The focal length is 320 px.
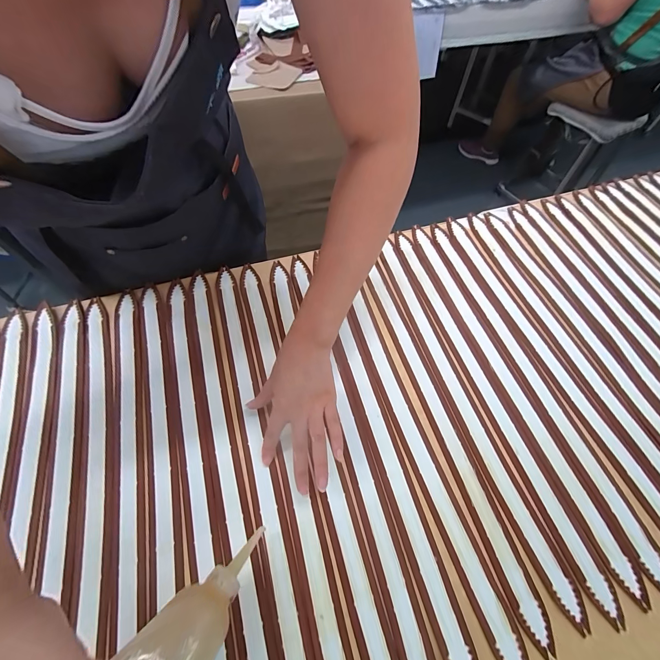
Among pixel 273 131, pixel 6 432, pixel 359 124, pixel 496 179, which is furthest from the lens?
pixel 496 179

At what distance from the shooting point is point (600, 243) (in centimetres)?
56.7

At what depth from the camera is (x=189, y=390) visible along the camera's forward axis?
43.3cm

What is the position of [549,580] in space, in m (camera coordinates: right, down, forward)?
(0.238, 0.271, 0.341)

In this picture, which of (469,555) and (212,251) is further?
(212,251)

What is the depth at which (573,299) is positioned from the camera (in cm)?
50.8

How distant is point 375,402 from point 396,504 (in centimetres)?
12.4

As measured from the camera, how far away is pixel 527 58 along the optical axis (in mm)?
1351

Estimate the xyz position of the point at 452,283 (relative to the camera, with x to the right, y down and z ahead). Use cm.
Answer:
(20.5, -7.8, 52.7)

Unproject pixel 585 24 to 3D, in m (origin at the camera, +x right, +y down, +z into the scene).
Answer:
(0.903, -1.080, 1.116)

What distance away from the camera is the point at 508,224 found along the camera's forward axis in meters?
0.589

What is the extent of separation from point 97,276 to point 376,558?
52.1cm

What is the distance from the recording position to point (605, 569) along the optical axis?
347 mm

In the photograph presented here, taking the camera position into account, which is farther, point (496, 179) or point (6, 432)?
point (496, 179)

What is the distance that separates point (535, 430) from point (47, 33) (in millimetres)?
584

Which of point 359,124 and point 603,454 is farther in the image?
point 603,454

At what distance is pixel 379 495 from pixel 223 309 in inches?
13.54

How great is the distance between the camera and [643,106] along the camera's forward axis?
1112mm

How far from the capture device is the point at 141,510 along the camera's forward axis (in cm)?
36.6

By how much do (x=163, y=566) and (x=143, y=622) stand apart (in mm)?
47

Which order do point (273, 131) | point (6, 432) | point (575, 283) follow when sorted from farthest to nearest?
point (273, 131)
point (575, 283)
point (6, 432)

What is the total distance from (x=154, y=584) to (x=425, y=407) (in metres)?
0.372

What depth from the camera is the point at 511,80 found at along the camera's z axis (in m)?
1.399
